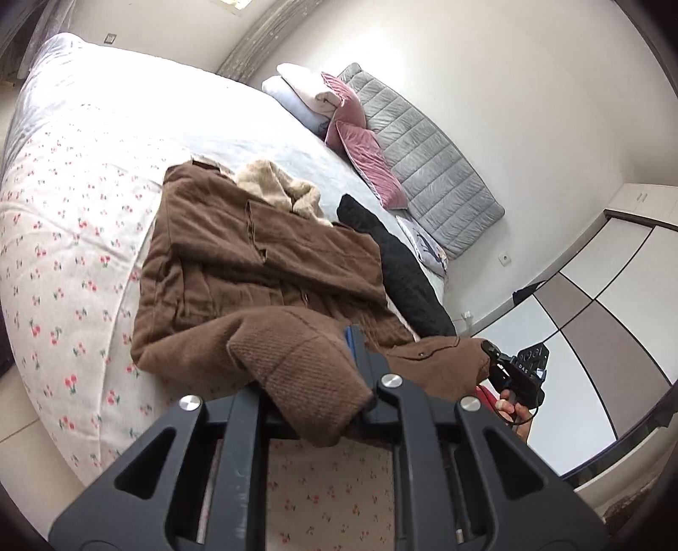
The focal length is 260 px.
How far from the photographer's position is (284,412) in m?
0.068

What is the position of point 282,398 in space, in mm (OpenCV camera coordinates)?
(-14, 38, 69)

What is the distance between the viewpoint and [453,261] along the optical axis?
1.838m

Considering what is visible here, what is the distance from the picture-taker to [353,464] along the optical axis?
249 mm

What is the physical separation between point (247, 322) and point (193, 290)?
22.1cm

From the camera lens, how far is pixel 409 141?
64.54 inches

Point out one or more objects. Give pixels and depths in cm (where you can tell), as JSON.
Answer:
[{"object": "ribbed brown cuff", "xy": [297, 373], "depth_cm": 7.2}, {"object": "cherry-print white bedsheet", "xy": [64, 254]}]

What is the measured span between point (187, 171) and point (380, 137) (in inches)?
64.78

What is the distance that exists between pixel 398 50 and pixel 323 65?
627 mm

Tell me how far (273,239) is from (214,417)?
0.378 metres

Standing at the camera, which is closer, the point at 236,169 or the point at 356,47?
the point at 236,169

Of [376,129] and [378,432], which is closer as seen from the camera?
[378,432]

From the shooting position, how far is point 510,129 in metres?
1.343

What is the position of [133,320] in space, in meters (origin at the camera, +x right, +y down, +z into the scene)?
(-0.197, 0.053, 0.206)

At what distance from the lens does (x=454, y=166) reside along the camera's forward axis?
5.265 feet

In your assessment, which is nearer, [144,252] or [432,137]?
[144,252]

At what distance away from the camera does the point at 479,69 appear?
4.139ft

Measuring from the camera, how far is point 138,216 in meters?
0.286
